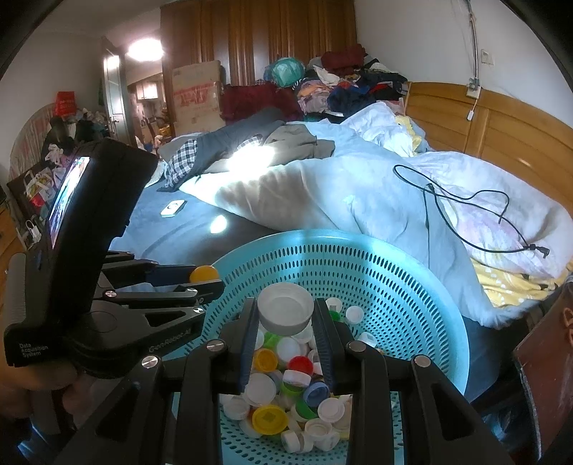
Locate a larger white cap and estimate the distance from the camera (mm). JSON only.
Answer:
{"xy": [285, 311], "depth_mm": 110}

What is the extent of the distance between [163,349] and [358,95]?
5.193 ft

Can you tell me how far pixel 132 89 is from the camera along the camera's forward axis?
6.221ft

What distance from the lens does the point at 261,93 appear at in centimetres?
136.2

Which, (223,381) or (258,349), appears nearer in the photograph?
(223,381)

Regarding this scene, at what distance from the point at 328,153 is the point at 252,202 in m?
0.410

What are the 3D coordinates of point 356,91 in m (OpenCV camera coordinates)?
(0.502, -1.051, 1.144)

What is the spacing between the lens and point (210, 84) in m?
1.313

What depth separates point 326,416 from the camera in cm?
18.4

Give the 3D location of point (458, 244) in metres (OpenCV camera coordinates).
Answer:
(0.337, -0.006, 0.319)

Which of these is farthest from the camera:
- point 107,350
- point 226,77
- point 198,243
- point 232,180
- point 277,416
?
point 226,77

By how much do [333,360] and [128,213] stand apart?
9.7 cm

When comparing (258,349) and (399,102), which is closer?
(258,349)

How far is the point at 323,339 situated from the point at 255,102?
1.693m

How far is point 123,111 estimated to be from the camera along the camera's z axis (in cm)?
169.7

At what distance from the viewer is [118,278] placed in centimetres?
13.4

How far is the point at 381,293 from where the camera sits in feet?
1.047

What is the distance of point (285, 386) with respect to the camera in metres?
0.211
